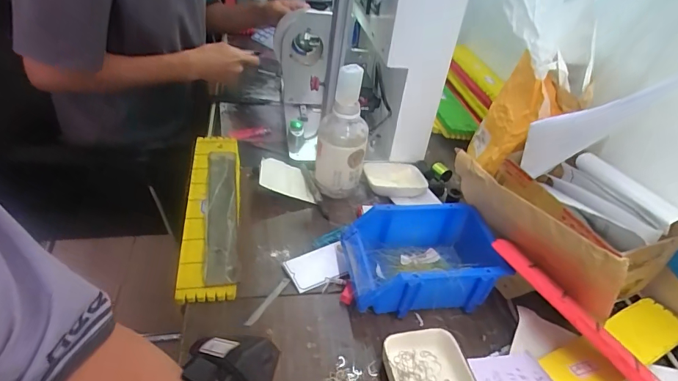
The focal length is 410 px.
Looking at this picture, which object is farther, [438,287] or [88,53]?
[88,53]

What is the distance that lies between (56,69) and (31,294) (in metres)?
0.618

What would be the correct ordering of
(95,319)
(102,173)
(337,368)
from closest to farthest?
(95,319), (337,368), (102,173)

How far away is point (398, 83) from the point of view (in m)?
0.689

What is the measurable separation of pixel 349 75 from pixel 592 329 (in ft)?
1.368

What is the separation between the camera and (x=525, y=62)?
1.852ft

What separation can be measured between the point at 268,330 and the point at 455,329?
22.2 cm

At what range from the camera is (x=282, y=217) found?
0.628 m

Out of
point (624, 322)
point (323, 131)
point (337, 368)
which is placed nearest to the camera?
point (337, 368)

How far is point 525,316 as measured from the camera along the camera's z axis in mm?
486

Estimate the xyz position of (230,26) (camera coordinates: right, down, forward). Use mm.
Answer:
(-278, -421, 1054)

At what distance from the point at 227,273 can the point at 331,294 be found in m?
0.132

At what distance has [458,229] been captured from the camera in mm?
563

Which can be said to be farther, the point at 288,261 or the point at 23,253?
the point at 288,261

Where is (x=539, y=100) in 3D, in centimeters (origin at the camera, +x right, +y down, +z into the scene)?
(26.0, -11.7, 53.5)

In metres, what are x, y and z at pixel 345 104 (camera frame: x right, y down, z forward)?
(0.010, -0.125, 0.598)

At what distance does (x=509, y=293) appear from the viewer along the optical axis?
54.7 cm

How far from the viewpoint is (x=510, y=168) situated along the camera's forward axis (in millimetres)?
559

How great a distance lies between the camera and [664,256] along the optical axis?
47.1 cm

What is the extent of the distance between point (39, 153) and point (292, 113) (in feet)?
1.591

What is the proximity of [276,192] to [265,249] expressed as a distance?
10.0 cm

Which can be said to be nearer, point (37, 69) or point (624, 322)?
point (624, 322)

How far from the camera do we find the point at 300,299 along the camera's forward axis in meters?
0.511
